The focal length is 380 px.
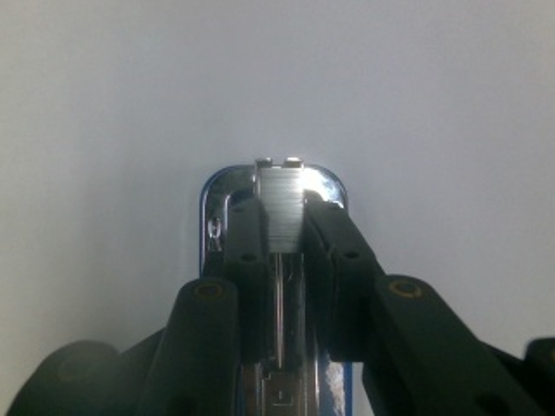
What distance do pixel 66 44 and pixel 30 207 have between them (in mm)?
73

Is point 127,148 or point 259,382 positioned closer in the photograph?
point 259,382

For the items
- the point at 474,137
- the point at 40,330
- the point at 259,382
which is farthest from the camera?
the point at 474,137

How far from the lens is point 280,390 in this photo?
96mm

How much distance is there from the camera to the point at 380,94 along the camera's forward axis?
160mm

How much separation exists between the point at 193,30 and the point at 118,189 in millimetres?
77

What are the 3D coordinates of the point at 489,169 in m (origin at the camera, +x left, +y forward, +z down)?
(-0.085, 0.157, -0.016)

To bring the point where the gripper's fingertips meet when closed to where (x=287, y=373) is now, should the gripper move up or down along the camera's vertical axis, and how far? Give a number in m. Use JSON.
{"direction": "down", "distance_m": 0.034}

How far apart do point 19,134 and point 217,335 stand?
0.473ft

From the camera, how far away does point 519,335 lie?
5.77 inches

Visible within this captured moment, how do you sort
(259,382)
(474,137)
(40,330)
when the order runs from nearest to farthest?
(259,382) → (40,330) → (474,137)

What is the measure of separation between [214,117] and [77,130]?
58 mm

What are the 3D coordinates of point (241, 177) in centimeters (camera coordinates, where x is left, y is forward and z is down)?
(1.3, 13.7, -1.1)

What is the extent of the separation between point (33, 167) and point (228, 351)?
137mm

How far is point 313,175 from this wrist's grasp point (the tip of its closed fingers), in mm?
35

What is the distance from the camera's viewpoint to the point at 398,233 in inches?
5.94

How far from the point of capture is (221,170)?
145 millimetres

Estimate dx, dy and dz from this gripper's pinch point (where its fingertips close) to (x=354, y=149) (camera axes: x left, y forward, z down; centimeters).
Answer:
(-3.1, 4.3, -3.2)

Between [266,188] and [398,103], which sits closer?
[266,188]

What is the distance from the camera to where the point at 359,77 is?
0.528ft

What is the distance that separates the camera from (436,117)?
0.159 m

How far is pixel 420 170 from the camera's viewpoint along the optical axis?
0.155m

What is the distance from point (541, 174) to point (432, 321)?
127mm

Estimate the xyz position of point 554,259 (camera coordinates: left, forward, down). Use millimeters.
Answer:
(-106, 152, 20)

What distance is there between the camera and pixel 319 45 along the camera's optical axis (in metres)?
0.162

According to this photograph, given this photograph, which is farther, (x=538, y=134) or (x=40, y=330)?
(x=538, y=134)

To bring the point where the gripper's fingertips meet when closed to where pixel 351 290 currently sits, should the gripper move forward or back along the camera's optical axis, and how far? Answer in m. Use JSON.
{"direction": "back", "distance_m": 0.037}
